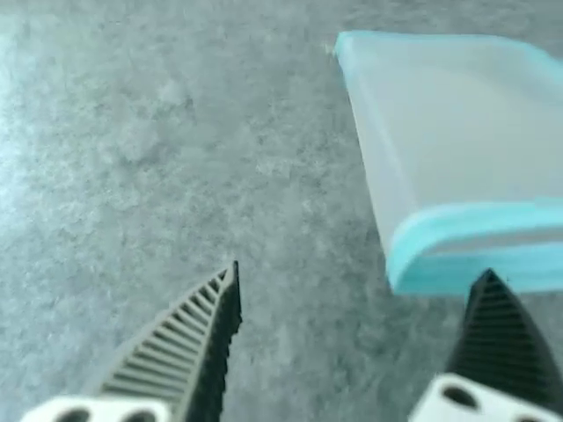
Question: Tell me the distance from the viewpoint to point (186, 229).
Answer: 24.2 cm

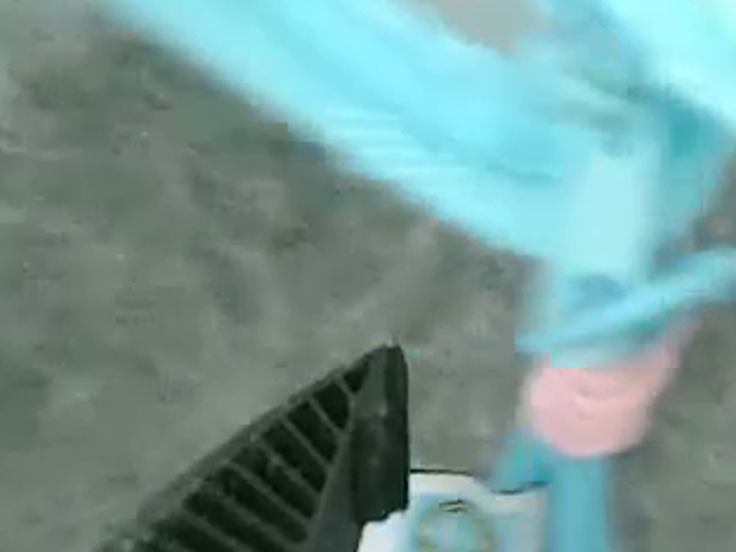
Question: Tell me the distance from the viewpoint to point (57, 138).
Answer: 19.0 cm

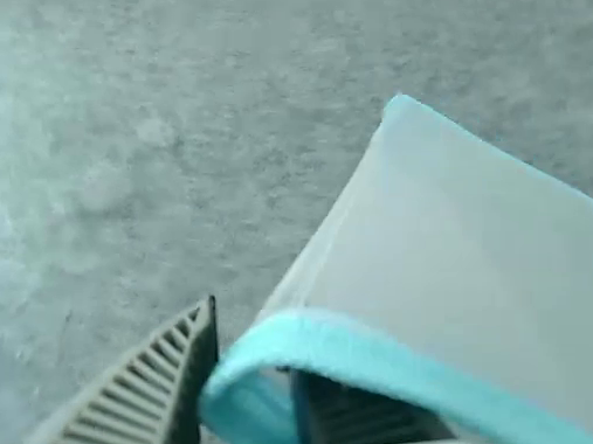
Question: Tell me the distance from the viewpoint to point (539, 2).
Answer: 31.9 cm

